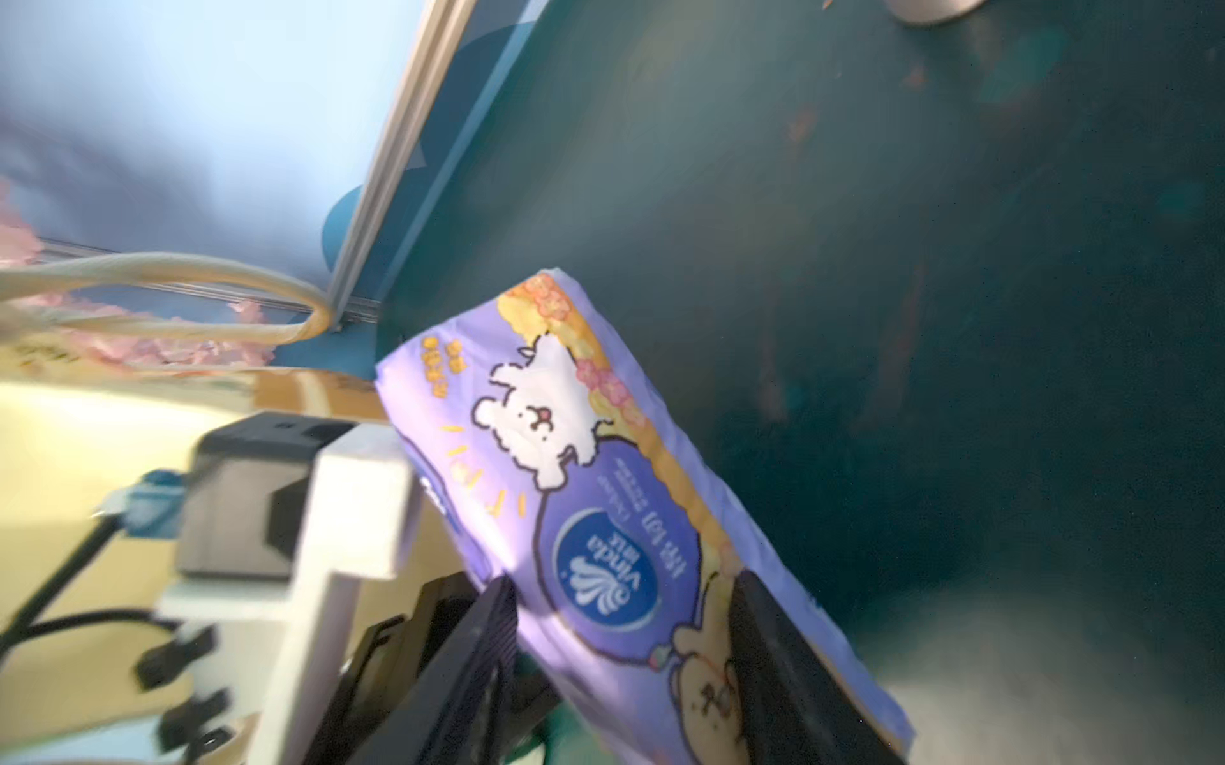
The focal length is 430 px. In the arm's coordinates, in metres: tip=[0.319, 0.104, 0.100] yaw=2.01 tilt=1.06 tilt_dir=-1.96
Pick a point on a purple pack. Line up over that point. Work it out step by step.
Purple pack: pixel (580, 498)
Spot straight below the gripper: (826, 569)
Error right in the image: about 0.003 m
Error up in the image: about 0.024 m
Image right, in the arm's axes = (cos(yaw), sin(yaw)) = (cos(2.01), sin(2.01)) = (-0.425, 0.905)
Image up, in the arm's axes = (-sin(yaw), cos(yaw)) = (-0.905, -0.425)
Move = error right * image right + error up * image up = 0.003 * (-0.425, 0.905) + 0.024 * (-0.905, -0.425) = (-0.023, -0.007) m
New position = tip + move = (0.319, 0.104) + (-0.023, -0.007) = (0.296, 0.097) m
Length of the move = sqrt((-0.023)^2 + (-0.007)^2) = 0.024 m
Already lined up (within 0.02 m)? 0.024 >= 0.02, so no
